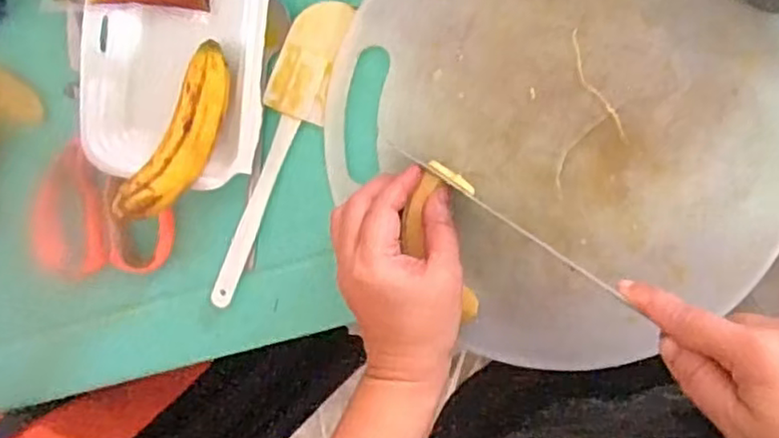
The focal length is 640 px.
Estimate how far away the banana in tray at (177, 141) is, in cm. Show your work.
Edges: (219, 45), (119, 218)
True span ~ 13.1 cm
Span in the image = sqrt((219 - 119)**2 + (218 - 45)**2) = 200 px
Depth = focal length * true span / span in the image = 640 * 13.1 / 200 = 41.9 cm
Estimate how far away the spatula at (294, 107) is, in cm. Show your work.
Edges: (320, 1), (231, 301)
True span ~ 21.7 cm
Span in the image = sqrt((320 - 231)**2 + (301 - 1)**2) = 313 px
Depth = focal length * true span / span in the image = 640 * 21.7 / 313 = 44.4 cm
